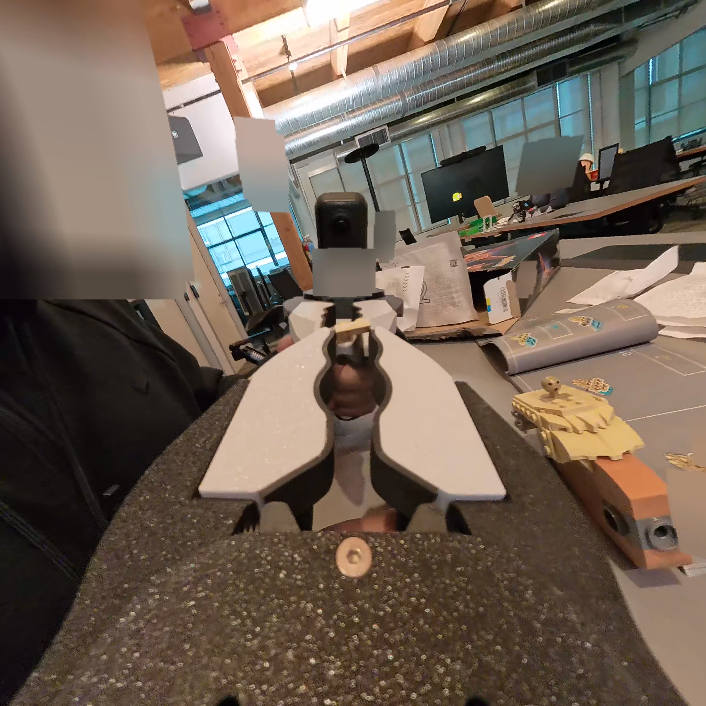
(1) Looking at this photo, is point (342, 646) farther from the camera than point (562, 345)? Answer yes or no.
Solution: no
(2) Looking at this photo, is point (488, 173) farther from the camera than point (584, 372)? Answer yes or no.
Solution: yes
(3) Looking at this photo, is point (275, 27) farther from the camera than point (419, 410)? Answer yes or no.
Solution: yes
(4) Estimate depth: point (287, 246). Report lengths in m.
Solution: Approximately 3.029 metres.
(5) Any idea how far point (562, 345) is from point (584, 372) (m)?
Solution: Around 0.030 metres.
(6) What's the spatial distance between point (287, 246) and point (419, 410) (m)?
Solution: About 3.220 metres apart.
